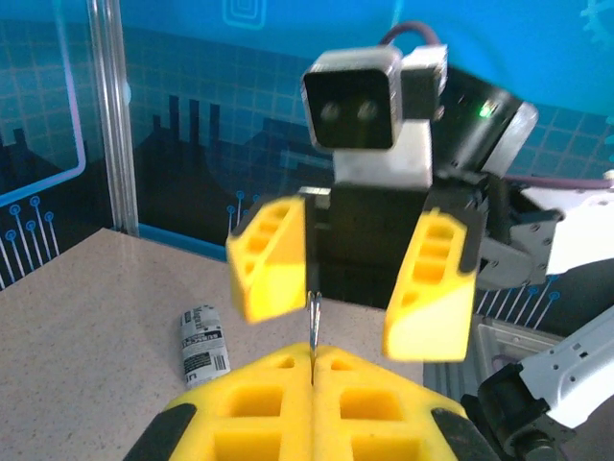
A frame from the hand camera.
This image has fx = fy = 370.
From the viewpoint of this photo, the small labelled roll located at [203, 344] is 53.4 centimeters away.
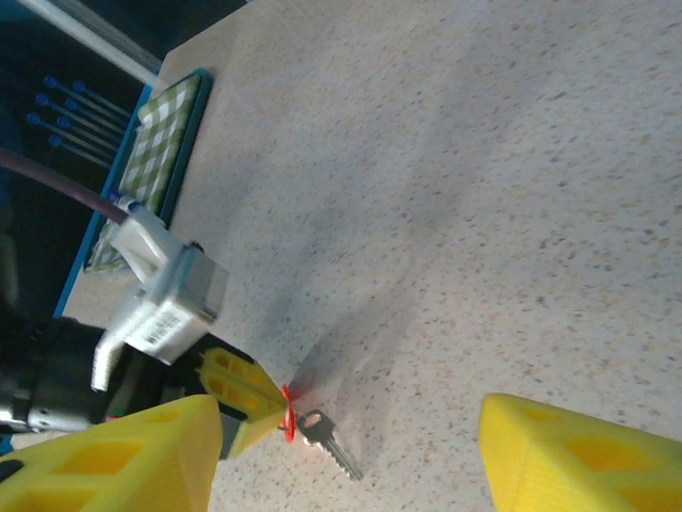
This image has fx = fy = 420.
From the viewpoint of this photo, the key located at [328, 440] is 26.9 centimeters away.
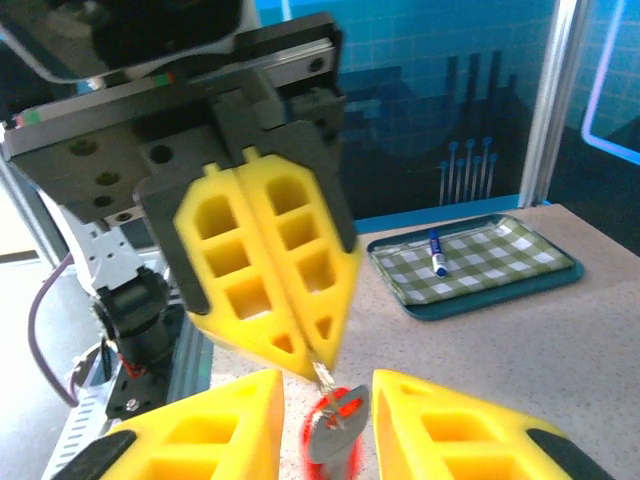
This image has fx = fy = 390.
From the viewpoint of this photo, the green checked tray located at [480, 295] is 59.3 centimeters away.
